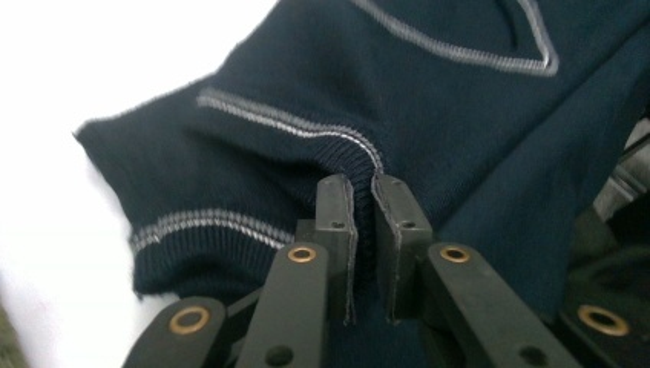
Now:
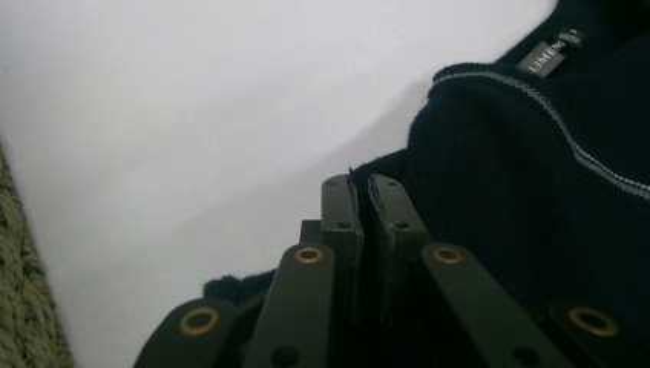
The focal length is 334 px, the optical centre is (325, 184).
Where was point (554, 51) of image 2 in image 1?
out of view
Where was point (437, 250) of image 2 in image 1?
on the gripper
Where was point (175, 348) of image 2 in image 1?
on the gripper
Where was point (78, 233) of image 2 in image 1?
out of view
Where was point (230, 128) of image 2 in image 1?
out of view
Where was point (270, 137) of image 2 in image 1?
out of view
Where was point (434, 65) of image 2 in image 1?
out of view
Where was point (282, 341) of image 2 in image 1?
on the gripper
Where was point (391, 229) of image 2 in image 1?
on the gripper
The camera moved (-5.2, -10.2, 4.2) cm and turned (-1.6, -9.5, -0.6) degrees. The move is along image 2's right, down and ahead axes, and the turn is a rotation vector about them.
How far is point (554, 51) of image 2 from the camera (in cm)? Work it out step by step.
Match in image 1: out of view, so can't triangulate
Depth ≈ 19.8 cm
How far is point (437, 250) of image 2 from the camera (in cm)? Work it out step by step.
Match in image 1: it moves with the camera, so can't triangulate
Depth ≈ 7.3 cm
